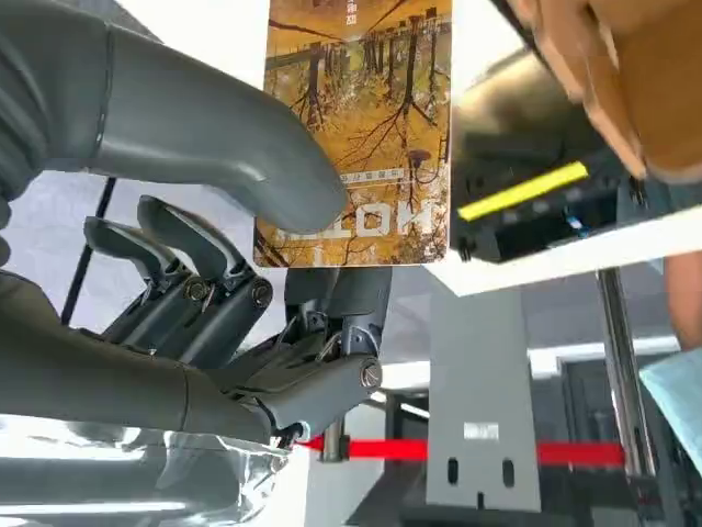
1. distance camera point <500, 195>
28.1 cm
2. Depth order question: does point <467, 155> come after point <486, 249> going away from the camera? (Y/N)
N
3. Tell me how far into the scene point <457, 236> sits, measured from the camera.
32.4 cm
